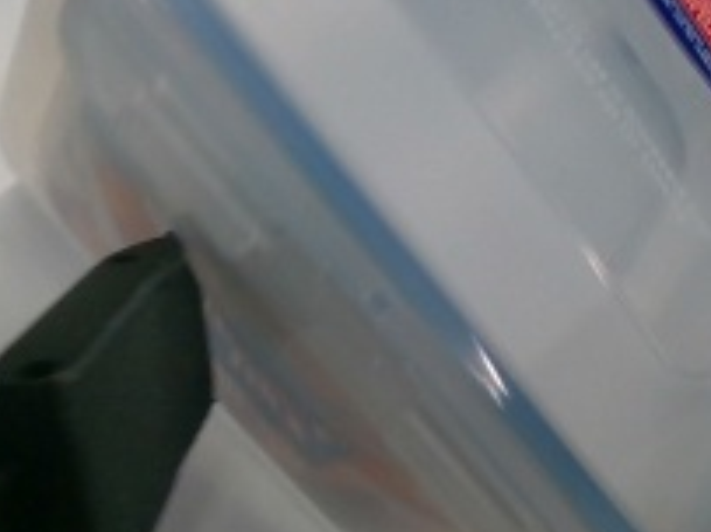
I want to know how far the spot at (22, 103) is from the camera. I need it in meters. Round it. Its depth is about 0.14 meters.
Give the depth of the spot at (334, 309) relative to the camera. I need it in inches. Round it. Close to 3 inches.
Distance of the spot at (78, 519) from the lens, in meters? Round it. Around 0.07 meters.
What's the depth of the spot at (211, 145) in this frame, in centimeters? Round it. Maybe 8 centimeters.
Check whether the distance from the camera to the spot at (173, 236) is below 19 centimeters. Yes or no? Yes.
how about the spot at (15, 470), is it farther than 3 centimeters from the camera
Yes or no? Yes.
